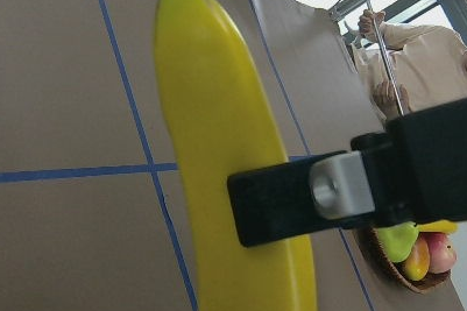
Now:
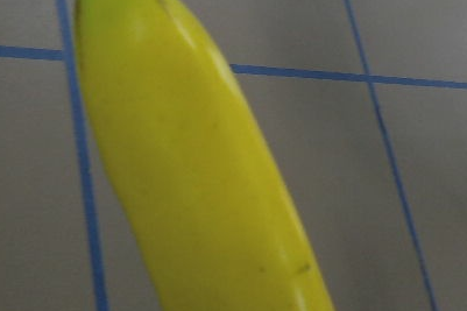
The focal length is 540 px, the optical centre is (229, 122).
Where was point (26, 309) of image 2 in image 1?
out of view
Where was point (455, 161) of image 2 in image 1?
hidden
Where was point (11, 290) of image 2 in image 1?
out of view
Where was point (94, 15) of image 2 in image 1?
moved
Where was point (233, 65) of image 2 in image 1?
out of view
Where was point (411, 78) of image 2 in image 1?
hidden
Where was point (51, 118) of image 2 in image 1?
out of view
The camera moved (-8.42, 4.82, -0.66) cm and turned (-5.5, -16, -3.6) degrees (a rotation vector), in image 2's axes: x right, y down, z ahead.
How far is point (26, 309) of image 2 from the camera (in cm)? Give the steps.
Same point in image 1: out of view, so can't triangulate
Estimated depth ≈ 38.9 cm
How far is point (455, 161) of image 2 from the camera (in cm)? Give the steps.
Same point in image 1: hidden, so can't triangulate
Estimated depth ≈ 75.3 cm
